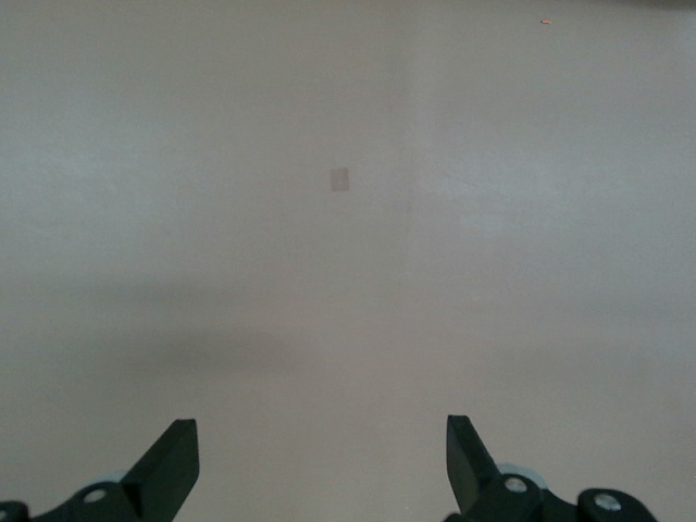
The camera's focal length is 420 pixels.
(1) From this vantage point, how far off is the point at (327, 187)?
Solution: About 55.5 cm.
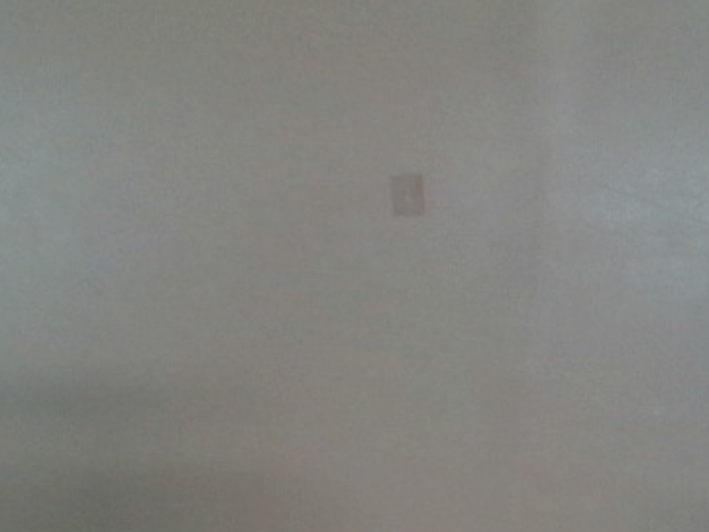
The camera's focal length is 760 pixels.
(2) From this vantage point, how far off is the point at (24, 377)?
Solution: About 56.5 cm.
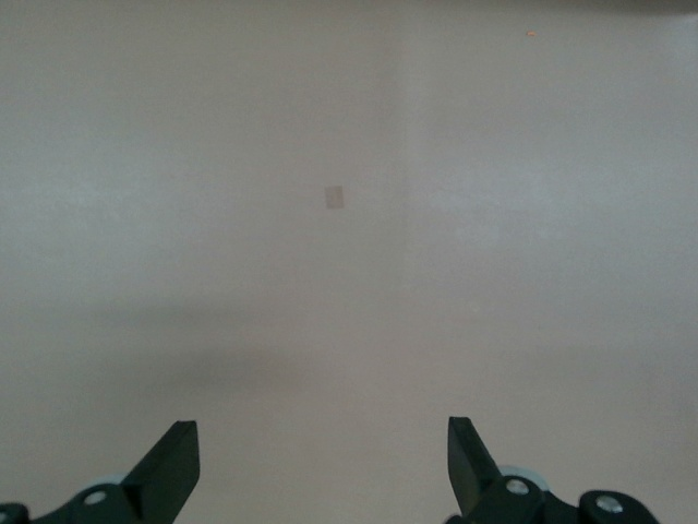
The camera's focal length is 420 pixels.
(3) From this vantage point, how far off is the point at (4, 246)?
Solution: About 56.1 cm.
